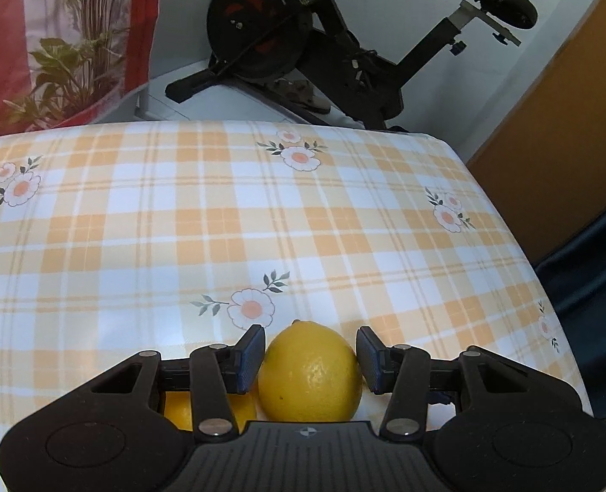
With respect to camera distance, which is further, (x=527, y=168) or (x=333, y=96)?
(x=333, y=96)

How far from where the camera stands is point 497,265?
0.311 m

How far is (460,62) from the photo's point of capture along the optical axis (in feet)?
3.002

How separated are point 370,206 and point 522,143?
0.500 metres

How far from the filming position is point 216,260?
0.708 feet

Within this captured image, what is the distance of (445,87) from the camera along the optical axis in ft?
3.319

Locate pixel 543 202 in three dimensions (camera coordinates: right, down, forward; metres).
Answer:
(0.547, -0.105, 0.571)

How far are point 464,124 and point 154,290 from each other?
1.243 m

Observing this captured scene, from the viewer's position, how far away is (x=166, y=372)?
0.294 feet

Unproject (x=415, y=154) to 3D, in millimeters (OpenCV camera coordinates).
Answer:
(145, -120, 384)

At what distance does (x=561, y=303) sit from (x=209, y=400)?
821 mm

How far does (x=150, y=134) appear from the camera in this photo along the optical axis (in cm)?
26.7

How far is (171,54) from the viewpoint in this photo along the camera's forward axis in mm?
1074

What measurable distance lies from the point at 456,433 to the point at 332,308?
17.0 centimetres

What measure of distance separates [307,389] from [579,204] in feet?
2.457

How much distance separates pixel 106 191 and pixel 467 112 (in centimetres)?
122.0

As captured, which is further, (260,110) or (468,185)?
(260,110)

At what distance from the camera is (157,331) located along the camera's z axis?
176 mm

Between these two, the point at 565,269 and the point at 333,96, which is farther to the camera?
the point at 333,96

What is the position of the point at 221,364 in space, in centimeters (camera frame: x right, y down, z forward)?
(-2.8, 4.1, 10.3)

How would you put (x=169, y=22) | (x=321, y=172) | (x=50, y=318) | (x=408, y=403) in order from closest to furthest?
(x=408, y=403) < (x=50, y=318) < (x=321, y=172) < (x=169, y=22)

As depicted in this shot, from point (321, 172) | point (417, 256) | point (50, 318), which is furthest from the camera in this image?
point (321, 172)

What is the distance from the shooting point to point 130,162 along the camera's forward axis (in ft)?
0.790
